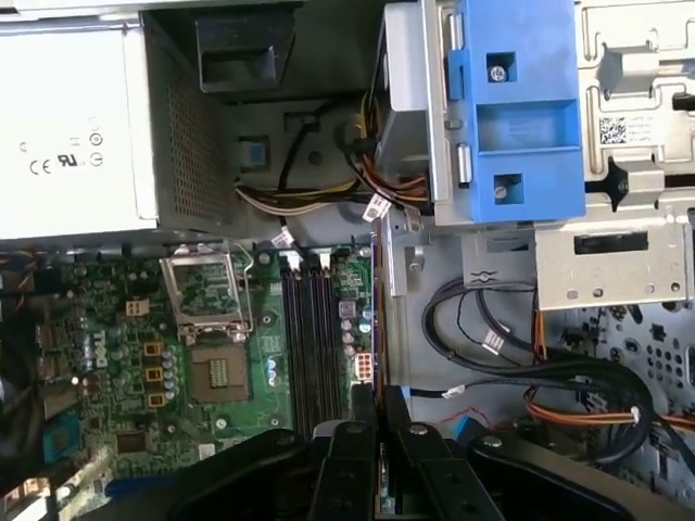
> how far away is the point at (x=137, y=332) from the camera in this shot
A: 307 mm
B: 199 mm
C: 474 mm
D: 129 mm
A
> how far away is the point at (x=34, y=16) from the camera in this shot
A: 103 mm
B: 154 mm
B
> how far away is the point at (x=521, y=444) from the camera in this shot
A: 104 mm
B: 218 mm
A
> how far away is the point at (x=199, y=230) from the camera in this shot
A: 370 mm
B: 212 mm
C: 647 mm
B
